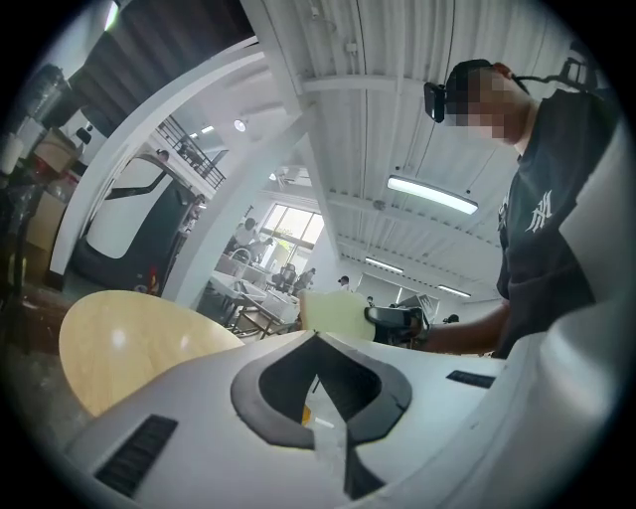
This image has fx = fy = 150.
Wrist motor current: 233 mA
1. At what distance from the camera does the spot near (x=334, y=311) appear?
~0.2 m
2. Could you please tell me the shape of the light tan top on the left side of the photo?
Rounded, like an oval
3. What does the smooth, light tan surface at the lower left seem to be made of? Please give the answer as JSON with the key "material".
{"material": "wood"}
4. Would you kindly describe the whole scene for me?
This is a fisheye view of a large indoor space with a white ribbed ceiling and bright strip lights. A person in a dark shirt stands on the right, wearing a device on their head, and a pale yellow-green object is near their hand. A vehicle, cluttered items and some other people can be seen in the background.
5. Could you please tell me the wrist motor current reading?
233 mA
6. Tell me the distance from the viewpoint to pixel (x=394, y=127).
~1.0 m
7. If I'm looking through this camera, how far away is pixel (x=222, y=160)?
~4.6 m
